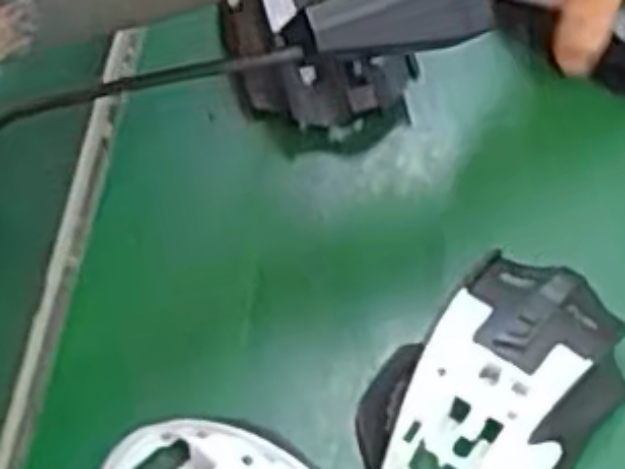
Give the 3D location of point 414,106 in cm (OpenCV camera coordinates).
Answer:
(4.4, -5.5, 52.5)

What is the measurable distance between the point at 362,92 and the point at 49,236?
144 mm

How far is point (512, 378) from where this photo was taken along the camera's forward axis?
41.3cm

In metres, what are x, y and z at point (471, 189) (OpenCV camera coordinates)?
(0.069, -0.019, 0.526)

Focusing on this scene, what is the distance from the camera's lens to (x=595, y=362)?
16.69 inches

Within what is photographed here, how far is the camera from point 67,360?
1.551 feet

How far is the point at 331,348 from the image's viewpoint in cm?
49.4

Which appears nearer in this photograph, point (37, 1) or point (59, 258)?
point (37, 1)

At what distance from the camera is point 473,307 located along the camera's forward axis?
1.412 ft

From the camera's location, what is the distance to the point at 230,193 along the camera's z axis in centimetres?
51.2

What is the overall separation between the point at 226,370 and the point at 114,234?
0.073 metres

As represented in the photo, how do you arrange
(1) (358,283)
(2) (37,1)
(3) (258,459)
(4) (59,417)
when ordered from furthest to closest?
(1) (358,283) → (4) (59,417) → (3) (258,459) → (2) (37,1)

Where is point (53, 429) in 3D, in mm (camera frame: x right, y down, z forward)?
(-99, 75, 458)

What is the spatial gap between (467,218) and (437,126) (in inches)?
1.69

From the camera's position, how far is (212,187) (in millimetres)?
510

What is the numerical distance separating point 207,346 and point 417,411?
0.361 ft

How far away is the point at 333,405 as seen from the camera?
484 mm

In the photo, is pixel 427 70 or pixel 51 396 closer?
pixel 51 396

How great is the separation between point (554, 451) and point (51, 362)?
0.634 ft

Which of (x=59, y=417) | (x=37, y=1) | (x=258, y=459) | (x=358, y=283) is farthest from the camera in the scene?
(x=358, y=283)

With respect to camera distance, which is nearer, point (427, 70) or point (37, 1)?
point (37, 1)

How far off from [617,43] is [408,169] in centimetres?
10.7

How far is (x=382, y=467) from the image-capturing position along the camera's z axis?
0.414 m
